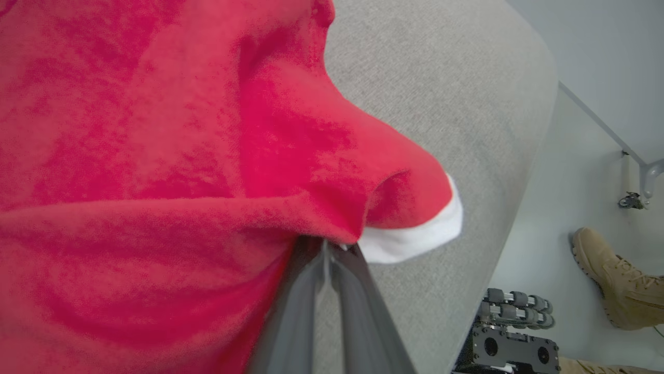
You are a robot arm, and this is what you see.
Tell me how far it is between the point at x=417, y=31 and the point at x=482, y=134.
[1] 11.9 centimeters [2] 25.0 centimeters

1

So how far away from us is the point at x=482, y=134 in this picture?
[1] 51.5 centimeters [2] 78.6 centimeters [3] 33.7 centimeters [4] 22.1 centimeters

4

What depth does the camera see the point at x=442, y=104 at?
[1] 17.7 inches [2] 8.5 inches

2

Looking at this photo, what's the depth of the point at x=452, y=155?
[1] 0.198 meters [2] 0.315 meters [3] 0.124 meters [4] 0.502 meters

1

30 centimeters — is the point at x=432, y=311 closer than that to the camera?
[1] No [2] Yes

2

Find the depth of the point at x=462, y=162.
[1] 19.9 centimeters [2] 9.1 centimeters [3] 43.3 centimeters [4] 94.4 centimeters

1

